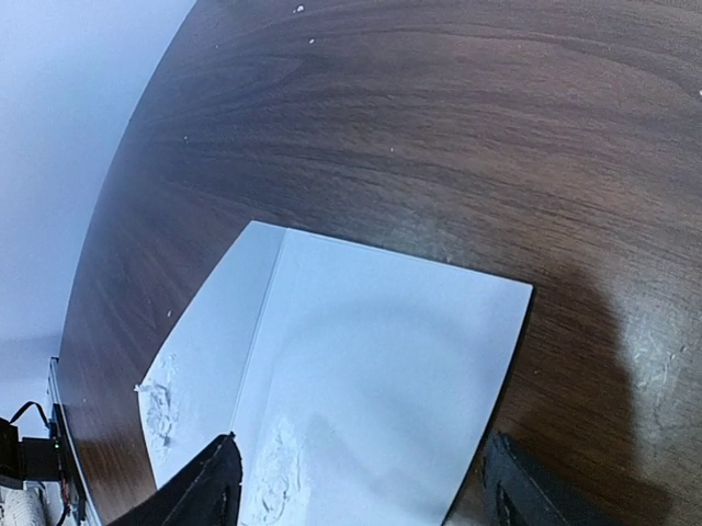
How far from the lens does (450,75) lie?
139mm

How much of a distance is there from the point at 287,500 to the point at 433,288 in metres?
0.11

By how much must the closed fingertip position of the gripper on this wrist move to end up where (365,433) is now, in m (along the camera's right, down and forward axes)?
(0.002, 0.007, 0.030)

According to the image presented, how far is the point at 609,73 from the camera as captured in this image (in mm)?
98

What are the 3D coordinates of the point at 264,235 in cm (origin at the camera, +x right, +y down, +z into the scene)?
(-4.5, -1.3, 18.0)

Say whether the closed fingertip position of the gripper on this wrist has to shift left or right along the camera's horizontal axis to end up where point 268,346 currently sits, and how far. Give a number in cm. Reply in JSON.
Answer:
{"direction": "left", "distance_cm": 4.1}

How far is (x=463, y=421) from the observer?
10.4 cm

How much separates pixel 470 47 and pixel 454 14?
26 millimetres

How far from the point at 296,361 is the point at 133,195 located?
30.4 cm

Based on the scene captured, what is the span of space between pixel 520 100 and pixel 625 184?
0.163 feet

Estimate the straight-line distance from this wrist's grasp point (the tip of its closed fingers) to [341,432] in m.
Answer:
0.04

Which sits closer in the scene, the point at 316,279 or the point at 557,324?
the point at 557,324

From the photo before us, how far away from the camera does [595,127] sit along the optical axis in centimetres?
9.9

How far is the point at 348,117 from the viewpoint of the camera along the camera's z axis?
0.549ft

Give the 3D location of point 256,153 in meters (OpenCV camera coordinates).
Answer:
(-0.059, -0.063, 0.207)

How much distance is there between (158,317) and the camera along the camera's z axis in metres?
0.24

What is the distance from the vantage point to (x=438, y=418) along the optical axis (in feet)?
0.36

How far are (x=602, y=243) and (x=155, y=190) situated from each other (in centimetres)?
33.1

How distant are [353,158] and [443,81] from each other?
0.05m

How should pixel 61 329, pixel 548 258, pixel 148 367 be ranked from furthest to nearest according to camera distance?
pixel 61 329 > pixel 148 367 > pixel 548 258

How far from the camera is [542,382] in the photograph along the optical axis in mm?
94

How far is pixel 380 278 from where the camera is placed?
13.5cm

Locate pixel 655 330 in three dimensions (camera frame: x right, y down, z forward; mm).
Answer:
(82, 19, 78)

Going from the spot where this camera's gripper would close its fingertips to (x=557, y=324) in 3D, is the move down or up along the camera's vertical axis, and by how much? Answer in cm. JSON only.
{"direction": "up", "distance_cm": 3.6}

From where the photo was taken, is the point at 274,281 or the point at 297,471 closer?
the point at 297,471

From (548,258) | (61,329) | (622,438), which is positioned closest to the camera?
(622,438)

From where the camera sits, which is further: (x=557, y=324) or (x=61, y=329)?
(x=61, y=329)
